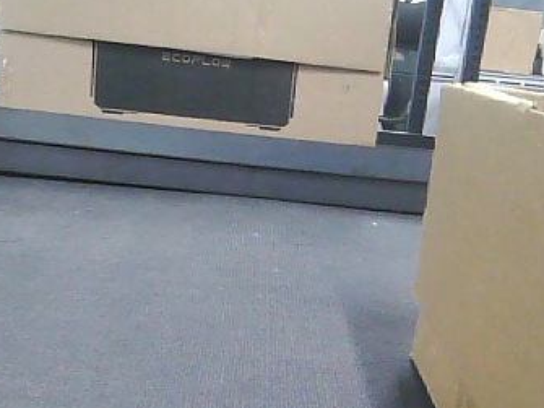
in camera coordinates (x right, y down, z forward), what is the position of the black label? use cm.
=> -12.2, -27.8, 92.8
